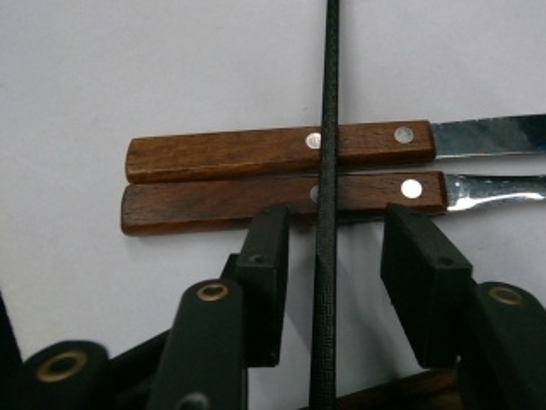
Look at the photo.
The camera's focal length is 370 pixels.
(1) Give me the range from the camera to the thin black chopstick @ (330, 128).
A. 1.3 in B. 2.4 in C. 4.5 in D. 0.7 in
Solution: C. 4.5 in
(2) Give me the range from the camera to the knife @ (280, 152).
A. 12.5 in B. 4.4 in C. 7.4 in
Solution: B. 4.4 in
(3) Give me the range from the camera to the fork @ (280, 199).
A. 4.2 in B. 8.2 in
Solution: A. 4.2 in
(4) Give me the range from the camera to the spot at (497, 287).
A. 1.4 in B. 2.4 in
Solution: B. 2.4 in
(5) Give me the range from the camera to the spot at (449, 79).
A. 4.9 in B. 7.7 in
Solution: A. 4.9 in
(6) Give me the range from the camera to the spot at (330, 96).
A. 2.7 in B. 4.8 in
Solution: B. 4.8 in
